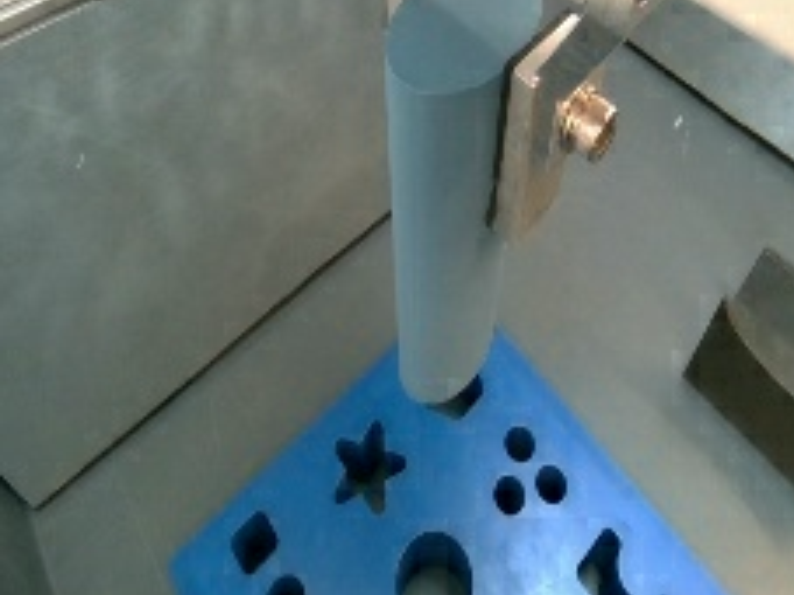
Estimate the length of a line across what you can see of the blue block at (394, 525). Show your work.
Real size ≈ 26.9 cm
Edges: (208, 525), (666, 525)
Apparent size = 666 - 208 = 458 px
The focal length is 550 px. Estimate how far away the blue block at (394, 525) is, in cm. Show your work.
Distance = focal length × real size / apparent size = 550 × 26.9 / 458 = 32.3 cm
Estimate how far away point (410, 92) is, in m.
0.12
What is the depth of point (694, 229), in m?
0.50
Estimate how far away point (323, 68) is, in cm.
45.8
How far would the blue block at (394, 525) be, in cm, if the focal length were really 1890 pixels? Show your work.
Distance = focal length × real size / apparent size = 1890 × 26.9 / 458 = 111.0 cm
